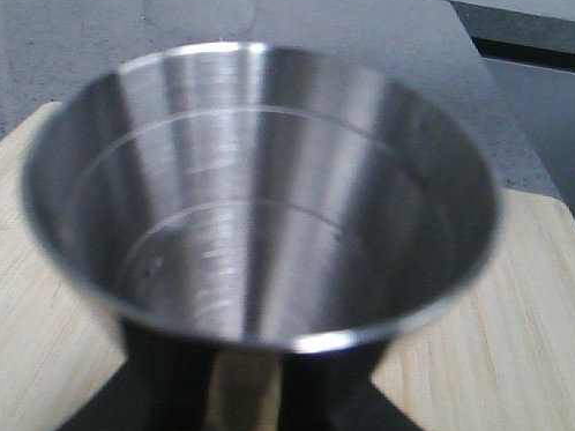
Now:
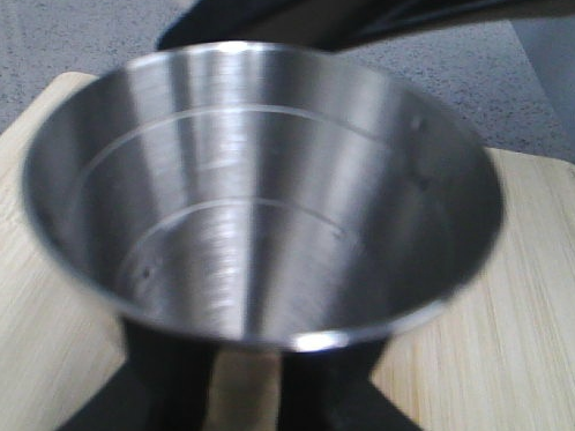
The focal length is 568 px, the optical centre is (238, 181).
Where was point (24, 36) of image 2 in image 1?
[11, 70]
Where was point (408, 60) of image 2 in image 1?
hidden
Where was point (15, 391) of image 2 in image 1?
out of view
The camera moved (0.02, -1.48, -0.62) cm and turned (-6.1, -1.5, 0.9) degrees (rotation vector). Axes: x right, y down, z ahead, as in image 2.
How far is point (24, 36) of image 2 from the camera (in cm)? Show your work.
In image 1: (11, 70)
Lens distortion: small
Corrected for the turn = (11, 70) rotated by (6.1, 1.5, -0.9) degrees = (20, 11)
Parallax in y = 11 − 36 = -25 px
Pixels from centre = 11 − 181 = -170 px
Depth = (focal length × move down − pixels from centre × move ahead) / parallax = (568 × (-1.48) − (-170) × (-0.62)) / (-25) = (-840.64 − 105.4) / (-25) = -946.04 / (-25) = 37.8 cm
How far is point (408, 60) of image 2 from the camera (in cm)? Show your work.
In image 1: hidden, so can't triangulate
Depth ≈ 40.8 cm
